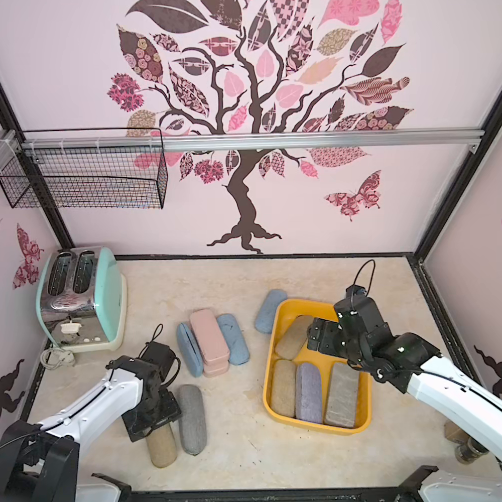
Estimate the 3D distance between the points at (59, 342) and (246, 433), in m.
0.534
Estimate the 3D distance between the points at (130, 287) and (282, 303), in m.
0.487
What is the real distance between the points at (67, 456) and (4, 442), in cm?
8.3
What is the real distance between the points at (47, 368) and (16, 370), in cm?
7.3
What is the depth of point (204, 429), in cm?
84.8
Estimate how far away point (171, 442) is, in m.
0.829
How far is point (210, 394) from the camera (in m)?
0.931
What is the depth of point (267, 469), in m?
0.820
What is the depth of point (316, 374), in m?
0.918
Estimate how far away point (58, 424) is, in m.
0.466
